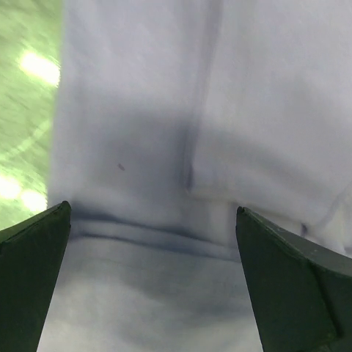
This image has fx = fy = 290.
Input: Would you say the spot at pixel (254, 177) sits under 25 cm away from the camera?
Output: yes
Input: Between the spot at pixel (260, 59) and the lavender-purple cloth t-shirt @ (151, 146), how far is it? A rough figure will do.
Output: 8 cm
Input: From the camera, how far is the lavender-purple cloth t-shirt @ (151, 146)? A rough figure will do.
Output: 17 cm
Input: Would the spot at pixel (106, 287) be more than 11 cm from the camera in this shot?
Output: yes
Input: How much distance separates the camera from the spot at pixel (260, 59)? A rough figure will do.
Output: 17 cm
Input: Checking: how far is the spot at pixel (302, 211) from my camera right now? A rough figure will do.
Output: 19 cm
